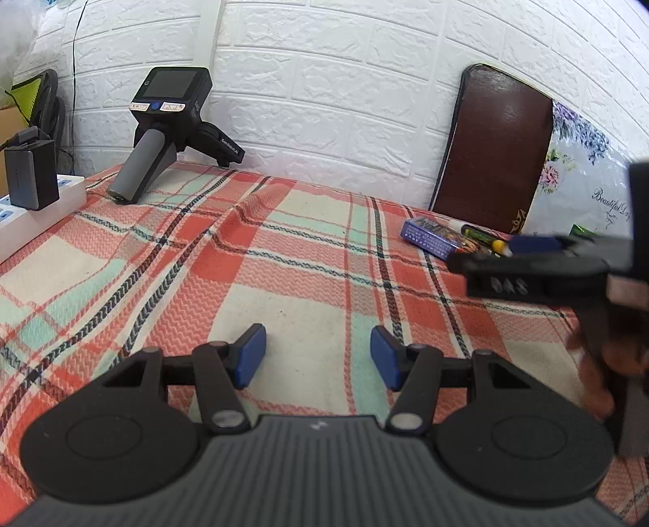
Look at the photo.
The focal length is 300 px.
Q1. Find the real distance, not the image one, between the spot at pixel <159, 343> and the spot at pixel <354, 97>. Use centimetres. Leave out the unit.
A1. 38.4

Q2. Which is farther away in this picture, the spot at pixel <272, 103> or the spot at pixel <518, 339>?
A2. spot at pixel <272, 103>

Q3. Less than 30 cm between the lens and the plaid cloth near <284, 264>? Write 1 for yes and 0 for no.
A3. 1

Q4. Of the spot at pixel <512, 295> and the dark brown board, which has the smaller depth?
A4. spot at pixel <512, 295>

